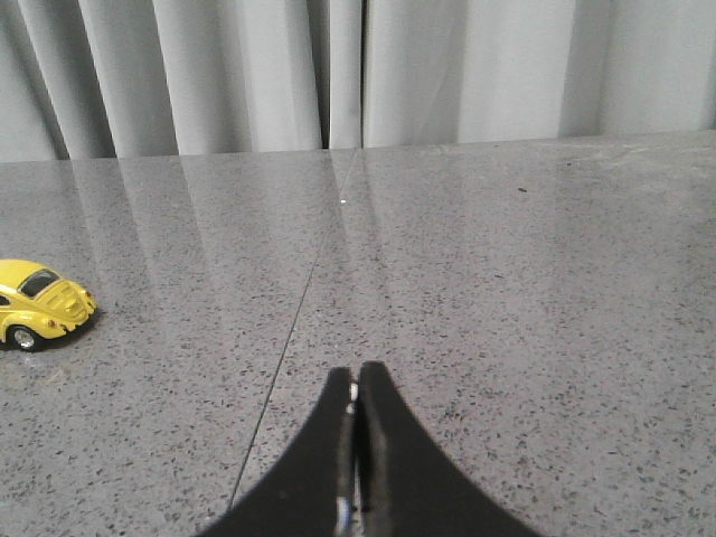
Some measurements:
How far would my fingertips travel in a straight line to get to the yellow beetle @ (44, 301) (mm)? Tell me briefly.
Approximately 261 mm.

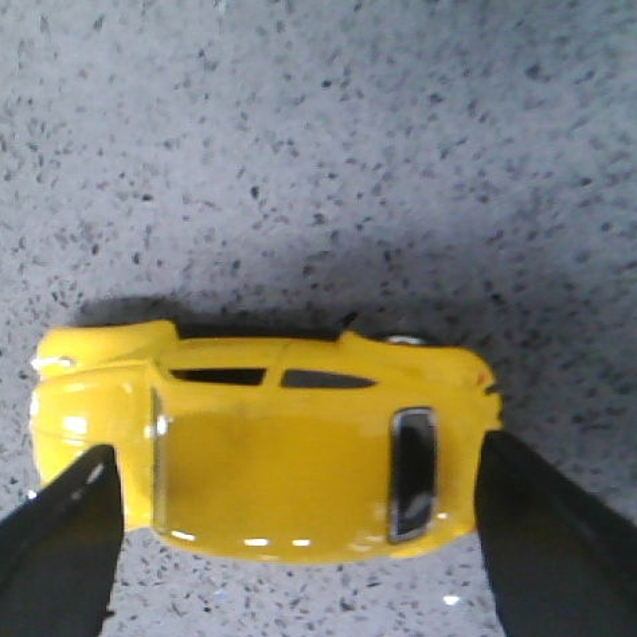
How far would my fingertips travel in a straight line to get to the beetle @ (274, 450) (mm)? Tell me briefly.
Approximately 12 mm.

